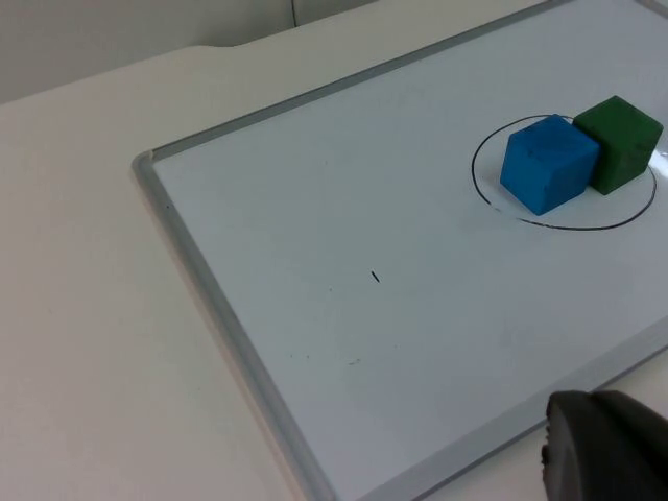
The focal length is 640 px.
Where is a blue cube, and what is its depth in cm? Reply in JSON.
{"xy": [550, 157], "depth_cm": 48.6}
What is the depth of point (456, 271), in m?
0.487
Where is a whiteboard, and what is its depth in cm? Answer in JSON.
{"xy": [407, 323], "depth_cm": 45.9}
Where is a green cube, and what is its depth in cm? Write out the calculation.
Position in the image: (627, 135)
Edge pixels: (599, 104), (637, 176)
Apparent size = √((637 − 599)² + (176 − 104)²) = 81 px
Actual size ≈ 6.7 cm
Distance from the camera = focal length × actual size ÷ apparent size = 640 × 6.7 ÷ 81 = 52.9 cm
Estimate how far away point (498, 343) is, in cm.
44.3
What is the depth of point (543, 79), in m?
0.641
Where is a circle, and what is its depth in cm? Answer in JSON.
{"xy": [592, 211], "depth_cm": 51.9}
